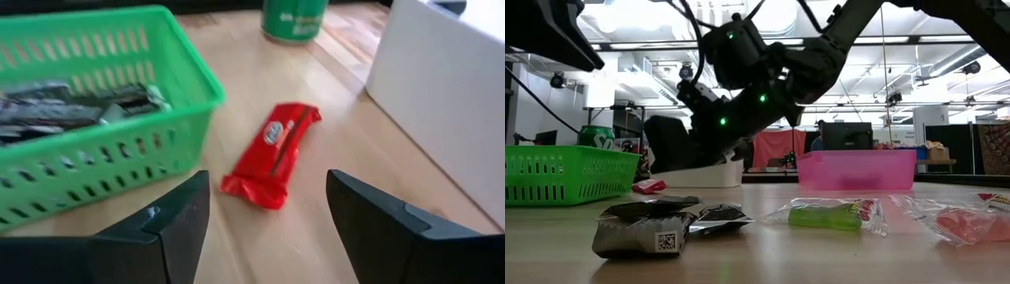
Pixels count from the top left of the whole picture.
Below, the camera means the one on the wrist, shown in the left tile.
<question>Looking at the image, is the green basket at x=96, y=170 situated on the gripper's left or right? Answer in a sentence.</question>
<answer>In this image, the green basket at x=96, y=170 sits on the gripper's left.</answer>
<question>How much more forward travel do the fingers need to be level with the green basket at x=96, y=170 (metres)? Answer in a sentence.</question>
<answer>The approach-axis offset between the TCP and the green basket at x=96, y=170 is 0.006 m.</answer>
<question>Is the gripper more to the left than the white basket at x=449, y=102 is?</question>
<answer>Yes.</answer>
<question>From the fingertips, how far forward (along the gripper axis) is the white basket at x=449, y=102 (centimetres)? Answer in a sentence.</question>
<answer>Only counting the approach direction, the white basket at x=449, y=102 is forward of the fingertip plane by 6.0 cm.</answer>
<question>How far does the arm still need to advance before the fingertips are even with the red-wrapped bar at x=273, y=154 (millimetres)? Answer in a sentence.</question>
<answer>The forward offset of the red-wrapped bar at x=273, y=154 from the gripper's fingertips along the gripper's axis is 41 mm.</answer>
